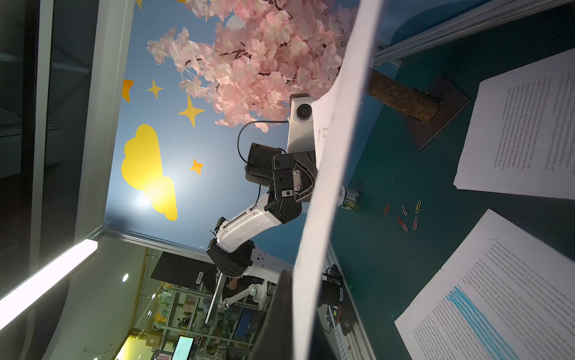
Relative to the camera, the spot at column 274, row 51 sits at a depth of 40 centimeters.
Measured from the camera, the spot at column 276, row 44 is 40 centimeters away.
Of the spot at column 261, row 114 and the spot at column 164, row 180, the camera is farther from the spot at column 164, row 180.
